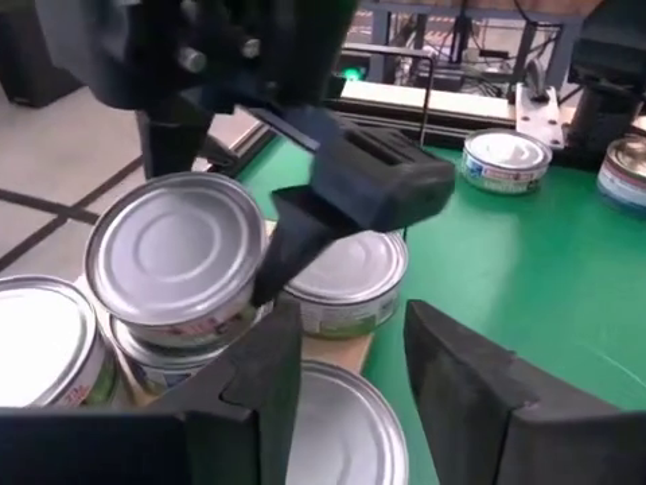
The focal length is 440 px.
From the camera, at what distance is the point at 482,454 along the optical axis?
6.7 centimetres

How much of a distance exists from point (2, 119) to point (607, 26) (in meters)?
3.203

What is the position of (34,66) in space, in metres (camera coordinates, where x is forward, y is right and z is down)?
(2.657, -1.787, -1.087)

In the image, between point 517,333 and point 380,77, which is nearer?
point 517,333

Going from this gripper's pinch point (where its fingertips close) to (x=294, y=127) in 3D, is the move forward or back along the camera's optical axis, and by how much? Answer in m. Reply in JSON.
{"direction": "forward", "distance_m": 0.062}

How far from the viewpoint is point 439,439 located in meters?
0.083

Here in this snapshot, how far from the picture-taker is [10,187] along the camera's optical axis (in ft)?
6.644

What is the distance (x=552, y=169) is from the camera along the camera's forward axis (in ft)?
1.576

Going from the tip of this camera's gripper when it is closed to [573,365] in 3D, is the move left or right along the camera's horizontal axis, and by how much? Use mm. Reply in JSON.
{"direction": "right", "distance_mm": 157}

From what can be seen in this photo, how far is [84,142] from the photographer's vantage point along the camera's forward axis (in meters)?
2.375

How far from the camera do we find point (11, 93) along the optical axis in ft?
9.045

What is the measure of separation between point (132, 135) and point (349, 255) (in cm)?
251.7

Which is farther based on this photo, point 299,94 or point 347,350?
point 347,350

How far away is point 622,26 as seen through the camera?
0.388 meters

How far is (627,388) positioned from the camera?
0.273 m

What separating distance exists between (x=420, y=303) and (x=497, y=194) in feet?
1.237

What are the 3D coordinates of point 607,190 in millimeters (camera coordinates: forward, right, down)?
(429, 280, -51)

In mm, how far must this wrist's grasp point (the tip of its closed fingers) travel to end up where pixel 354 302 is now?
126

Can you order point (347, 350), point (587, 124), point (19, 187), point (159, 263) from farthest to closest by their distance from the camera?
point (19, 187), point (587, 124), point (347, 350), point (159, 263)

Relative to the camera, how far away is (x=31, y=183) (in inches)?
80.93

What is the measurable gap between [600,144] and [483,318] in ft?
0.912

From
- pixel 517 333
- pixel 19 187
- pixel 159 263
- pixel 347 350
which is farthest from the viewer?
pixel 19 187

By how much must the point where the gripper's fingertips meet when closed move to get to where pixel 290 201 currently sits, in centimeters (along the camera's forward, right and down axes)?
(5.6, -2.1, -3.6)

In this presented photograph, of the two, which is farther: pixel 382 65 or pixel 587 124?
pixel 382 65

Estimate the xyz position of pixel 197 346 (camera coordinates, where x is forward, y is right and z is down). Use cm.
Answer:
(20.0, -5.8, 4.8)

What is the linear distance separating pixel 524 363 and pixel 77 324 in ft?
0.584

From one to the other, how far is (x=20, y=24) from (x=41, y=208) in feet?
4.568
